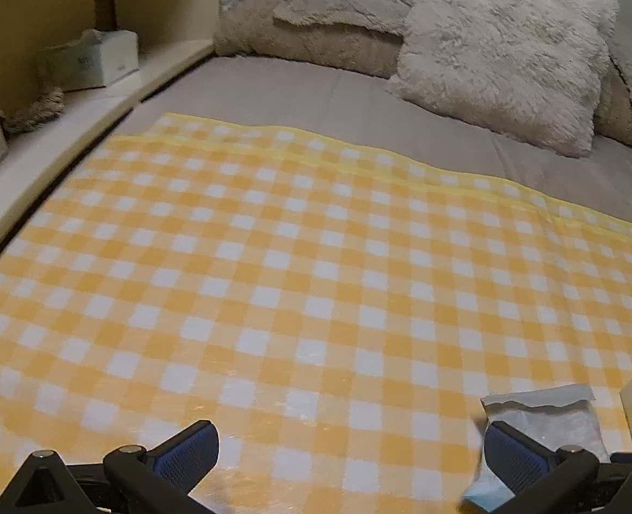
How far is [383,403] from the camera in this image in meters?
0.236

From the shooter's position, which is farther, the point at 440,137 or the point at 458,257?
the point at 440,137

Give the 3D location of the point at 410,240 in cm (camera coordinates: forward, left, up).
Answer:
(36.0, -8.5, 1.6)

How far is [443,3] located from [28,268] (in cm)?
67.1

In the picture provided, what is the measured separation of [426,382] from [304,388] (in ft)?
0.271

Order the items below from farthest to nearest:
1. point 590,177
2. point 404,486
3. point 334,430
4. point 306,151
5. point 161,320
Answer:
point 590,177 > point 306,151 > point 161,320 > point 334,430 > point 404,486

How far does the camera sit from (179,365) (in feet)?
0.776

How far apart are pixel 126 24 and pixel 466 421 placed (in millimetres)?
957

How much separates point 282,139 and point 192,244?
196 mm

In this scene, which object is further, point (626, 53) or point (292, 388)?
point (626, 53)

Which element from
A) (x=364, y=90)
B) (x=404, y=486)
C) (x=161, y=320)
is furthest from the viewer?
(x=364, y=90)

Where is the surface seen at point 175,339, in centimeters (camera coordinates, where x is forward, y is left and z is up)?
(25.0, 9.3, -5.1)

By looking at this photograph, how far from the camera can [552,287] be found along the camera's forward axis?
1.093 feet

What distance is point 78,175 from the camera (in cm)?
37.8

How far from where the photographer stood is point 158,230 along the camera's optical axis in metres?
0.327

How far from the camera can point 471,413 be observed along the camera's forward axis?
23.7 centimetres

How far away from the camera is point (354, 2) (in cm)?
63.8

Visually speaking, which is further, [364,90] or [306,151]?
[364,90]

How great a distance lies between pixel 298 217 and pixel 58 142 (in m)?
0.318

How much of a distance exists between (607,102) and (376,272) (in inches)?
28.00

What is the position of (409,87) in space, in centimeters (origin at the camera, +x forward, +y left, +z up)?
(62.5, -14.8, 29.1)

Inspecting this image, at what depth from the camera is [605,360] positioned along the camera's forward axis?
27.4 centimetres

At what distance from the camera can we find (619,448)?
0.212 m
